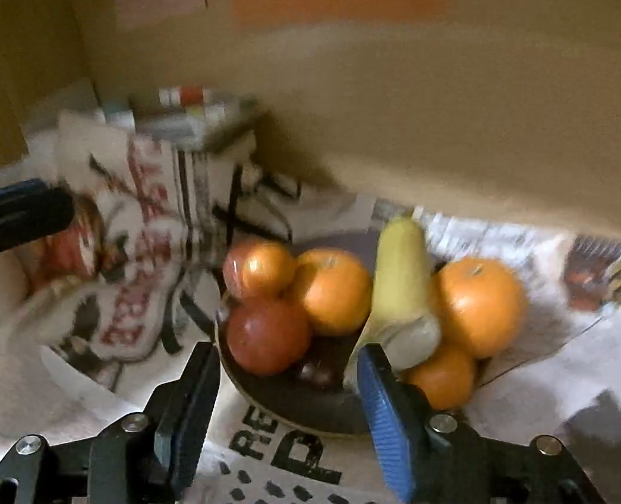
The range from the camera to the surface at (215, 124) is 29.4 centimetres.
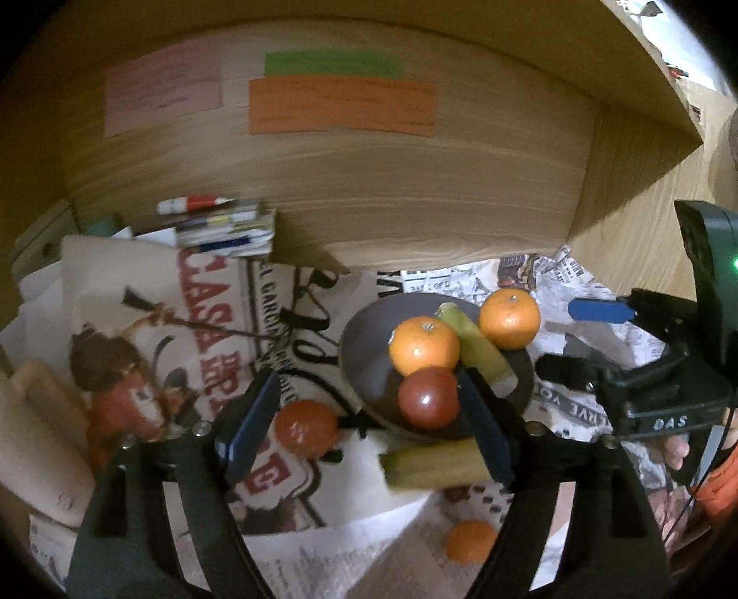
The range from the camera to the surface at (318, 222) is 31.3 centimetres.
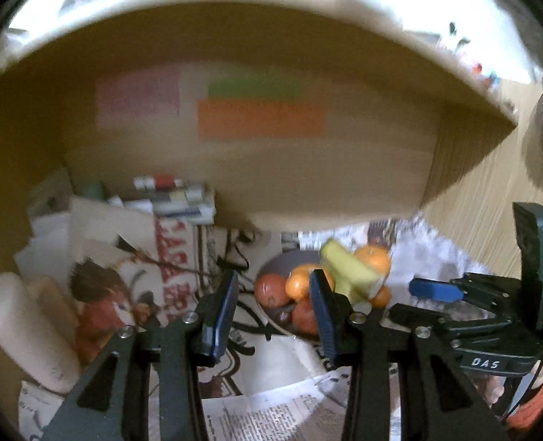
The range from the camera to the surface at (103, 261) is 20.5 centimetres.
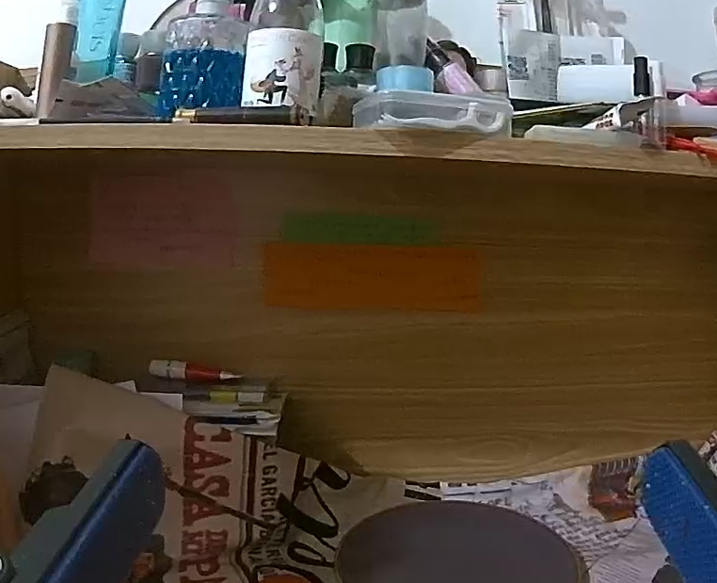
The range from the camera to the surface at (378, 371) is 55.5 centimetres.
